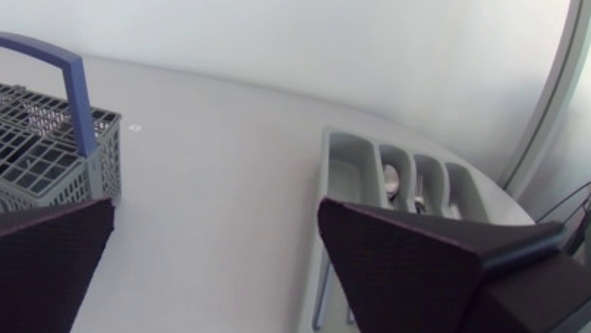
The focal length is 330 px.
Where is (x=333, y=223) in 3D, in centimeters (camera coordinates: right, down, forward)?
(1.2, 1.7, 9.9)

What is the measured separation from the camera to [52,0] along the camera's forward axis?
0.598m

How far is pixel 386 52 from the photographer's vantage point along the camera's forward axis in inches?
28.15

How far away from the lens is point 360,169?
548 millimetres

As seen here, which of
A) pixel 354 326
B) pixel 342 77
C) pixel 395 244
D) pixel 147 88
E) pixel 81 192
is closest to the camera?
pixel 395 244

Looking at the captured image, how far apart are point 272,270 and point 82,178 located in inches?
8.62

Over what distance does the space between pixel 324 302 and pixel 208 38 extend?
0.599 m

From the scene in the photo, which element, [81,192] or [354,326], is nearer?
[81,192]

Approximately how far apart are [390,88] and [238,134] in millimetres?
409

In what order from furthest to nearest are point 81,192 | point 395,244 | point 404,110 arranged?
point 404,110, point 81,192, point 395,244

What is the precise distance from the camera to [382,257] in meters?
0.076

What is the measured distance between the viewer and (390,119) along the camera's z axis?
2.666ft

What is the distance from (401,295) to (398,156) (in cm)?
49.4

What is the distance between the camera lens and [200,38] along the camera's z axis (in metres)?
0.688

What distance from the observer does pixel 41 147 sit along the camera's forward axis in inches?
9.38

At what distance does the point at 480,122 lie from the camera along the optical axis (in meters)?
0.823

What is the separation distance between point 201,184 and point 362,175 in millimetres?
250

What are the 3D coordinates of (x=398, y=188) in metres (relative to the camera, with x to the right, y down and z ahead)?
(0.166, 0.038, 0.521)

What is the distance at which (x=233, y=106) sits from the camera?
640mm

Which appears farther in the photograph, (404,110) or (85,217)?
(404,110)

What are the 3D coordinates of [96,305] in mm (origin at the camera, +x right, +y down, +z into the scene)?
(-178, 141, 256)

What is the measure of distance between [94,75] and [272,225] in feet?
1.694

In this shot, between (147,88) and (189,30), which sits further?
(189,30)
